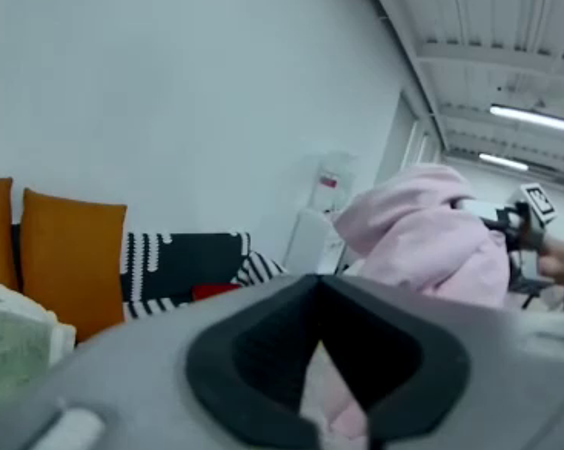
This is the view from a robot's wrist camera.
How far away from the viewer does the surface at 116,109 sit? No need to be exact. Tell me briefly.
The surface at 116,109 is at a depth of 0.8 metres.
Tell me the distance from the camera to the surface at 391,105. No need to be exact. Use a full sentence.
In camera coordinates, the surface at 391,105 has a depth of 2.3 metres.
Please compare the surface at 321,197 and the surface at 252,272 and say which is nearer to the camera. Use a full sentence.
Looking at the surface at 321,197 and the surface at 252,272, the camera sits closer to the surface at 252,272.
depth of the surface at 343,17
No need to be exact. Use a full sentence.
Along the camera's viewing axis, the surface at 343,17 is 1.3 metres out.
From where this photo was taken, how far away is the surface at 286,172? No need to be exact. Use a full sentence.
Along the camera's viewing axis, the surface at 286,172 is 1.6 metres out.
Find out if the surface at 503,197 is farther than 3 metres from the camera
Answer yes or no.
yes
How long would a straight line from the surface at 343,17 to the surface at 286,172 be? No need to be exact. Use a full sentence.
Taking depth into account, the surface at 343,17 and the surface at 286,172 are 1.3 metres apart.
